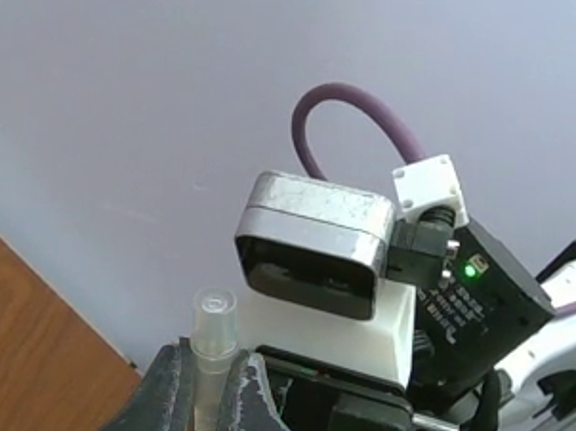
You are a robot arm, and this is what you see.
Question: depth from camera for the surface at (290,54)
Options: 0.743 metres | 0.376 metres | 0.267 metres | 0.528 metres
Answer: 0.743 metres

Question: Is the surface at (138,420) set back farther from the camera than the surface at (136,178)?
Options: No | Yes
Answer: No

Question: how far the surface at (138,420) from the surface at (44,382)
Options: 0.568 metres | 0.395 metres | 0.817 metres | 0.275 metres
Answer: 0.568 metres

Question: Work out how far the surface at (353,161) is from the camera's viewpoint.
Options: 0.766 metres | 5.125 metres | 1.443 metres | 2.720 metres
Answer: 0.766 metres

